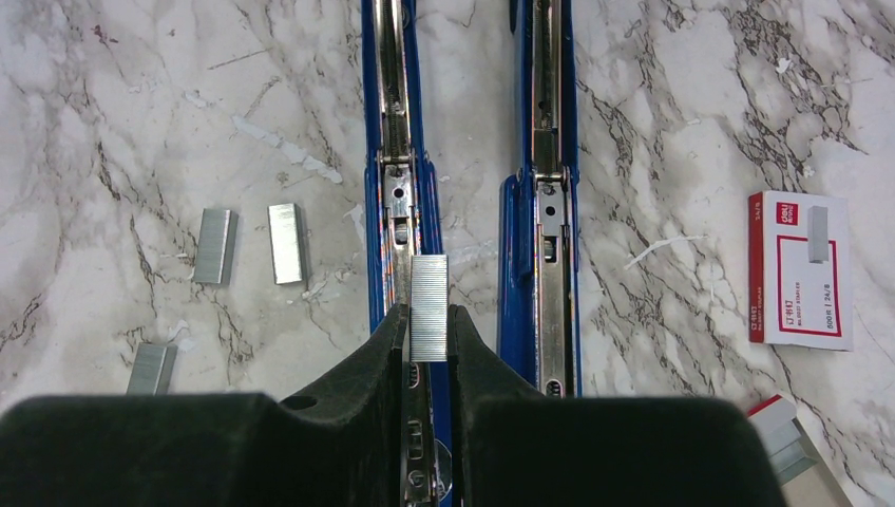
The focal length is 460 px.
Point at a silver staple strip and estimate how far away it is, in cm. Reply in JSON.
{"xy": [430, 264], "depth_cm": 14.9}
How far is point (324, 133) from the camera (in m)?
0.21
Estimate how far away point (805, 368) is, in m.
0.20
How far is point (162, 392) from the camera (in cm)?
19.3
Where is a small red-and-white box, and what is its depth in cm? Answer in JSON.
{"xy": [800, 274], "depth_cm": 19.9}
